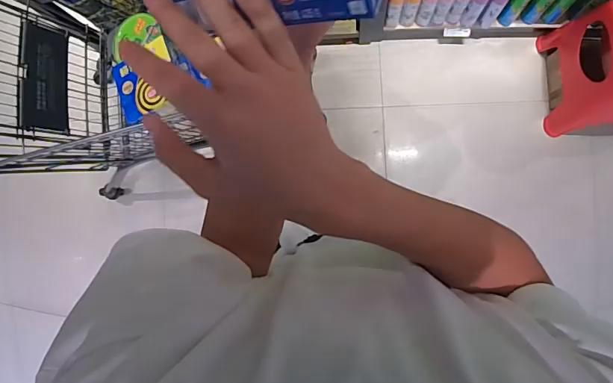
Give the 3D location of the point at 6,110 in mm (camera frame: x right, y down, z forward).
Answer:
(-663, -147, 843)

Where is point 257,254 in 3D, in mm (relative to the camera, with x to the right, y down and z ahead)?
(-45, 58, 421)

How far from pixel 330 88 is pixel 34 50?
929mm

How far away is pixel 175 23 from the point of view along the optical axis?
24.8 centimetres

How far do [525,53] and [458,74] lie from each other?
11.37 inches

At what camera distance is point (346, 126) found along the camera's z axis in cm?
150.1

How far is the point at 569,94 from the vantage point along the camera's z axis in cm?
125.3

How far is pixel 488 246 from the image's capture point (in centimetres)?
36.5

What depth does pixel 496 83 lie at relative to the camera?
149.6 centimetres

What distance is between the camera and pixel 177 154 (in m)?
0.272

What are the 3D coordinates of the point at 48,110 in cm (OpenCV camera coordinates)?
(-60.4, -16.5, 94.0)

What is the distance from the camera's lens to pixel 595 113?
4.057 feet

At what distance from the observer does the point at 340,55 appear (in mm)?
1519

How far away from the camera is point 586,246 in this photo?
1.471m
